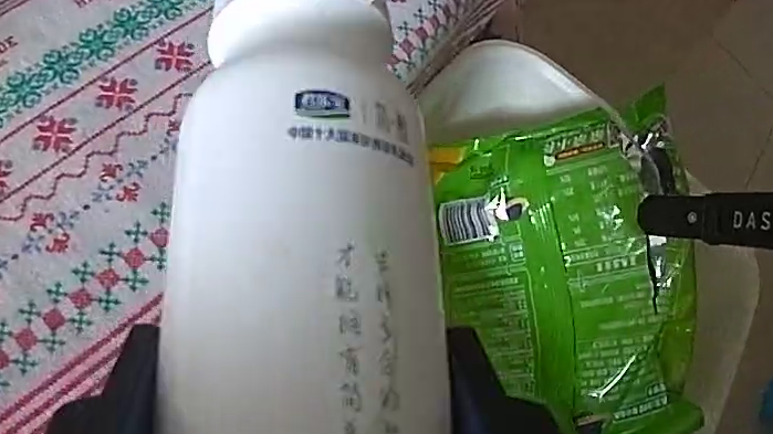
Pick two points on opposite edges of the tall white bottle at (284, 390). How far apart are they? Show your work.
Actual size ≈ 4.4 cm
Edges: (158, 383), (448, 400)
Apparent size = √((448 - 158)² + (400 - 383)²) = 290 px
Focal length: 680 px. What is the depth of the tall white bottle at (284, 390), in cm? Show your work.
Depth = focal length · actual size / apparent size = 680 · 4.4 / 290 = 10.3 cm
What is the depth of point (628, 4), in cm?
86.3
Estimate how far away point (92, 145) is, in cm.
22.9
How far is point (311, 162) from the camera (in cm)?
11.0
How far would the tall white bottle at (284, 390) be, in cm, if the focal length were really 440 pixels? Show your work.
Depth = focal length · actual size / apparent size = 440 · 4.4 / 290 = 6.7 cm
